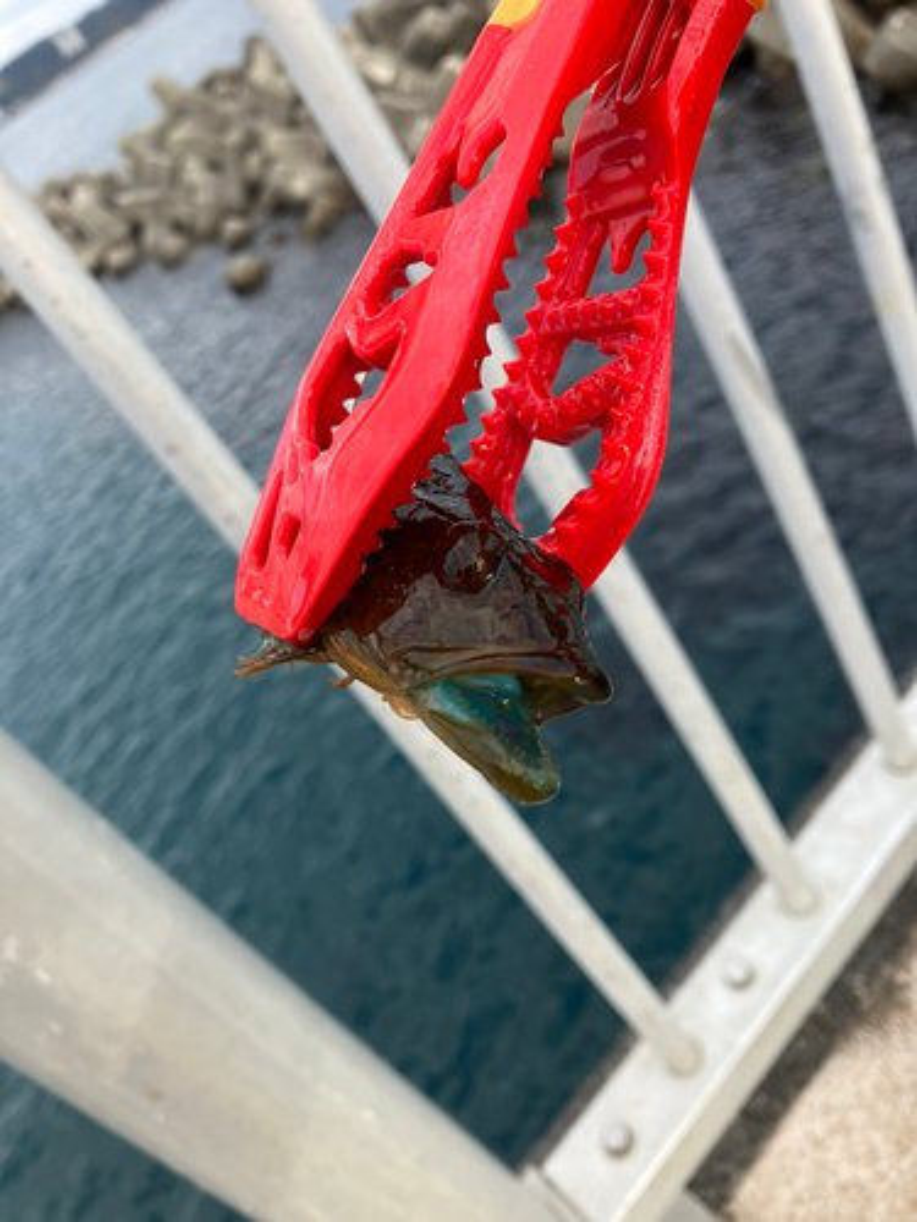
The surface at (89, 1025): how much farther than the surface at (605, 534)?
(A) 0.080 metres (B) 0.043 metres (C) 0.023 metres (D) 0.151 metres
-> D
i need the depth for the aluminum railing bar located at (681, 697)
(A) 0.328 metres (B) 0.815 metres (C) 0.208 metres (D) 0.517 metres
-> B
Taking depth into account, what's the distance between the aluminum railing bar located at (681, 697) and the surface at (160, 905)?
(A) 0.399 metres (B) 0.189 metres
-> A
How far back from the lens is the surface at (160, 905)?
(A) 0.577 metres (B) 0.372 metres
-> A
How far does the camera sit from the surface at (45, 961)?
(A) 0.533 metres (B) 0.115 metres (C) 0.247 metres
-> A
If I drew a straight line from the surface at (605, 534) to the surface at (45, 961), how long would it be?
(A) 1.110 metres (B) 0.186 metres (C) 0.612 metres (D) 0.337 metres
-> D
